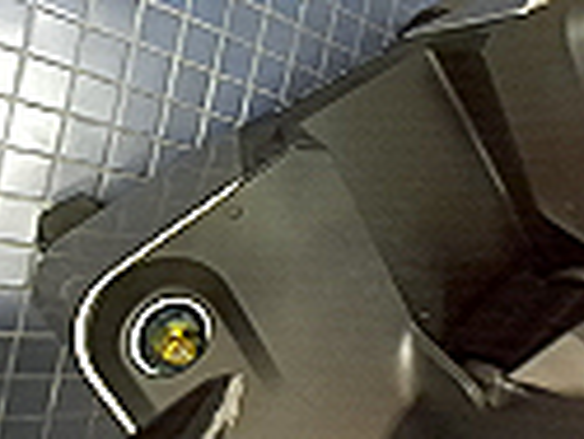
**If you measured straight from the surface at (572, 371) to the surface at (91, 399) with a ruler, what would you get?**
20.8 inches

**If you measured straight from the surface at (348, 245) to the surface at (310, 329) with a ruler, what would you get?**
2.9 inches

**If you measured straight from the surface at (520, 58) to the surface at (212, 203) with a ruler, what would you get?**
13.1 inches

